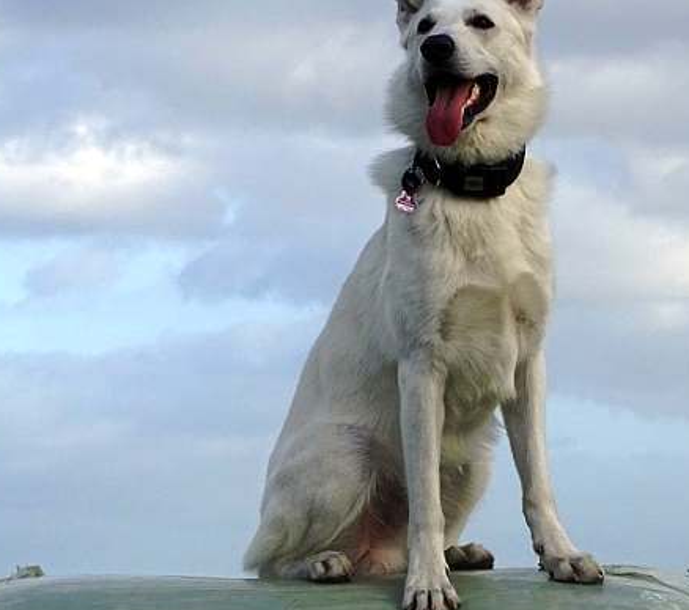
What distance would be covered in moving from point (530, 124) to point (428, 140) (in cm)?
33

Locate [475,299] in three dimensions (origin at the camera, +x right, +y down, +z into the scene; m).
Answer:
(0.40, -0.02, 5.03)

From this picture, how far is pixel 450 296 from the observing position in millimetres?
4996

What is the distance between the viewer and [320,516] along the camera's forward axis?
529 cm

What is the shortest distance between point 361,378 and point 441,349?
0.44m

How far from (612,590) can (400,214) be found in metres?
1.32

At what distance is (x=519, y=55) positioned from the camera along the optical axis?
523 centimetres

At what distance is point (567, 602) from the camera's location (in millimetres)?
4686

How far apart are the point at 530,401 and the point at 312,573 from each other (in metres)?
0.87

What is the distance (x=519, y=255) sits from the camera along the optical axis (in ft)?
16.7

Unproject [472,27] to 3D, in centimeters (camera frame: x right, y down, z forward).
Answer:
(39, -85, 509)

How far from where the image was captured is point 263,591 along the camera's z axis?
4956mm

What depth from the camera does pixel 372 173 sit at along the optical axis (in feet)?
17.9

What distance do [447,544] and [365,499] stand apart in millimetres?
482

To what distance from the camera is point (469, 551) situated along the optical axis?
5596 mm

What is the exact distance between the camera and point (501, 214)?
5119mm

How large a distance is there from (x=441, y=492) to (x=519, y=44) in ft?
4.87

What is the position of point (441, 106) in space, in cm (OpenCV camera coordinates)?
(30, -61, 510)
